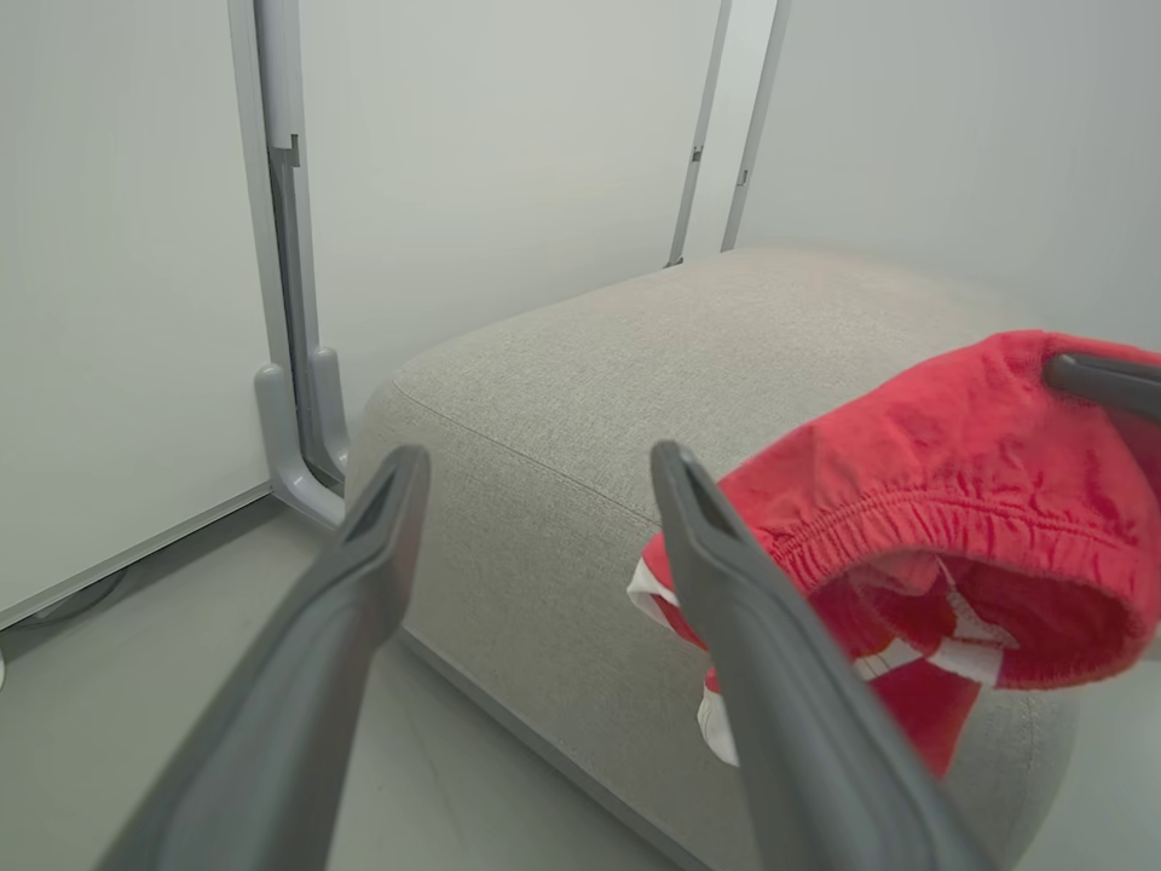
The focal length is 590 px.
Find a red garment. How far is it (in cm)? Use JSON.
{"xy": [997, 528], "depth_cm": 15.1}
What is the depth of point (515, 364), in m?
0.515
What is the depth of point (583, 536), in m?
0.391
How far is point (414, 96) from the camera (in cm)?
75.3
